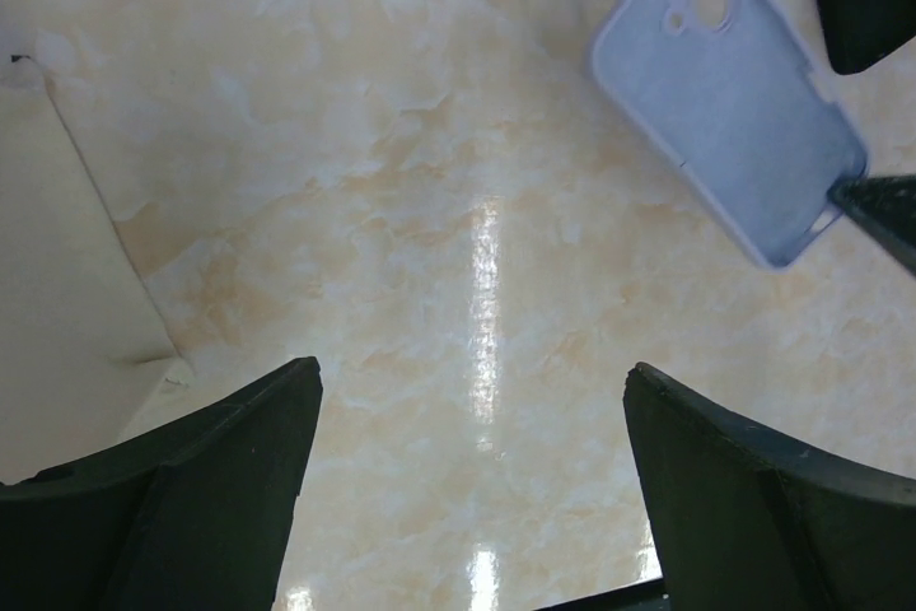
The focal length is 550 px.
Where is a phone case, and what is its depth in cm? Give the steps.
Pixel: (710, 85)
Endpoints: (673, 161), (803, 47)
Span in pixels = √((803 − 673)² + (161 − 47)²) = 173 px
Physical span ≈ 7.7 cm
Depth = focal length × physical span ÷ span in pixels = 550 × 7.7 ÷ 173 = 24.5 cm
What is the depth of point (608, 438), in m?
0.350
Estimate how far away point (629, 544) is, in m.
0.374
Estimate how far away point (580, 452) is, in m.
0.345
